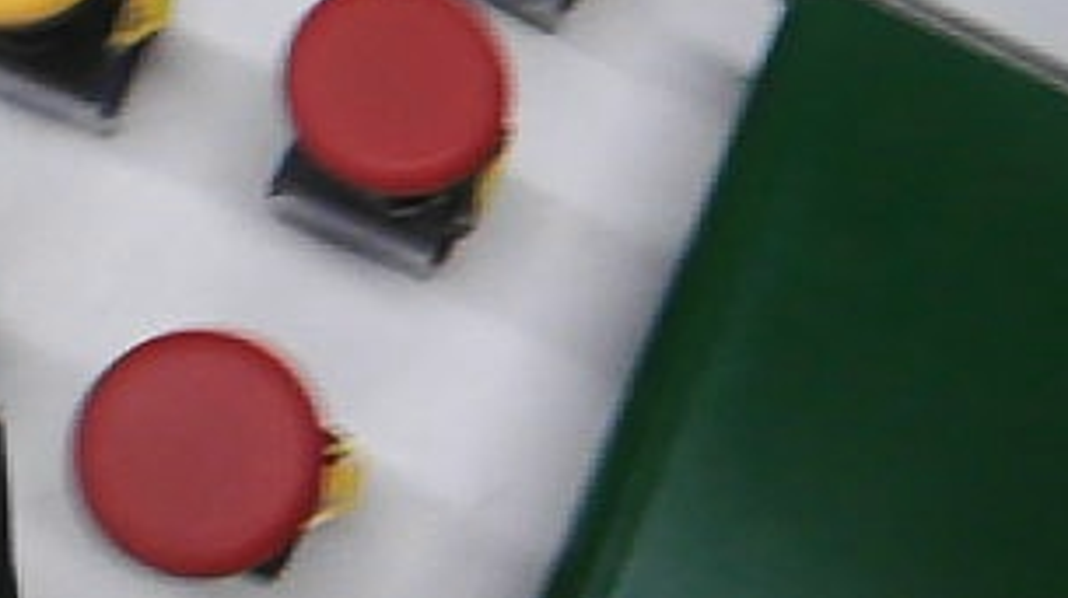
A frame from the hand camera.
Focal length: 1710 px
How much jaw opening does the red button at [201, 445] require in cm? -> ~3.7 cm
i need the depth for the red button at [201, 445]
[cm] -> ~26.0 cm
